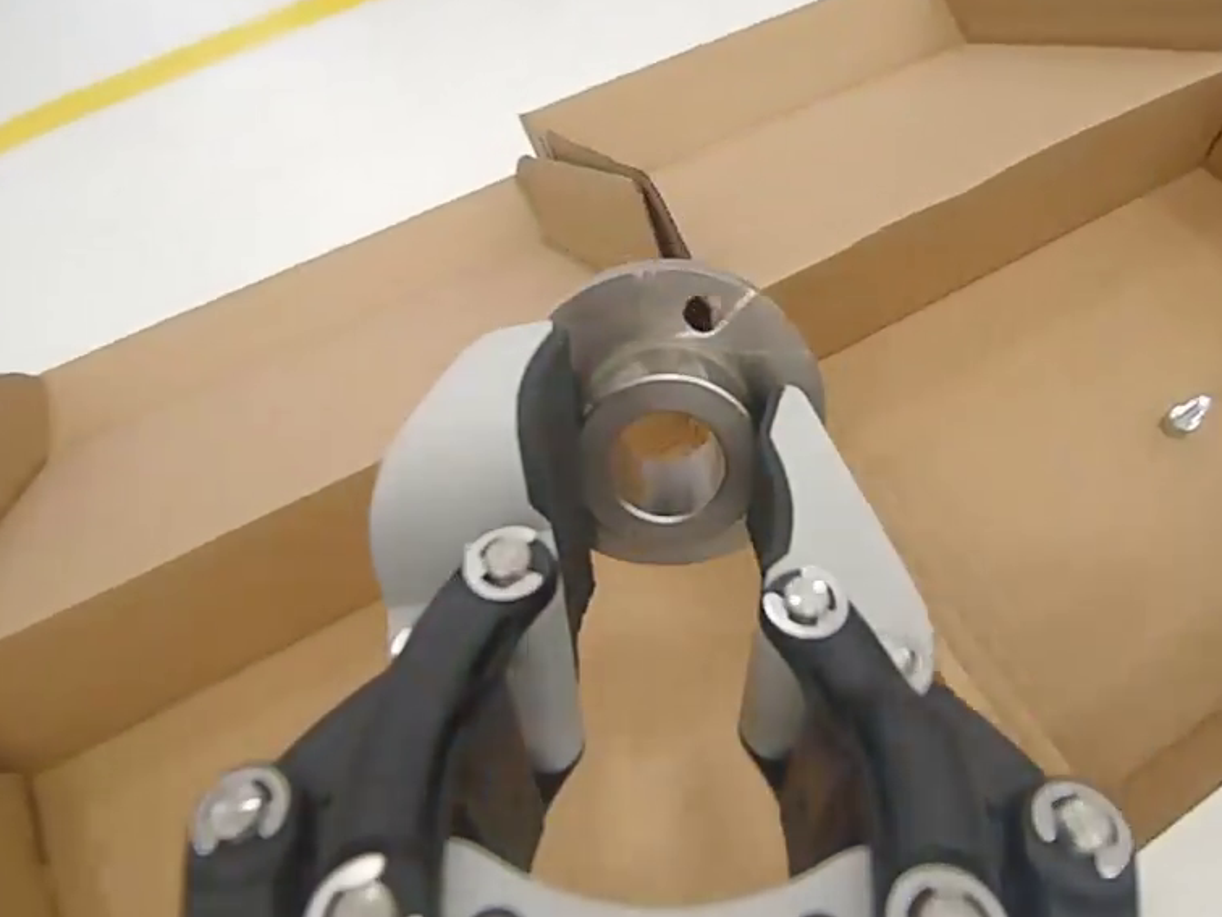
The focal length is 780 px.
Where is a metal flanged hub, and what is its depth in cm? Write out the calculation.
Position in the image: (678, 354)
Endpoints: (672, 261), (723, 553)
Apparent size = sqrt((723 - 672)**2 + (553 - 261)**2) = 296 px
Real size ~ 5.3 cm
Depth = focal length * real size / apparent size = 780 * 5.3 / 296 = 14.0 cm
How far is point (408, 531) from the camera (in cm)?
9.8
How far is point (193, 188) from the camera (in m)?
1.501
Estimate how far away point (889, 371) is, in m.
0.356
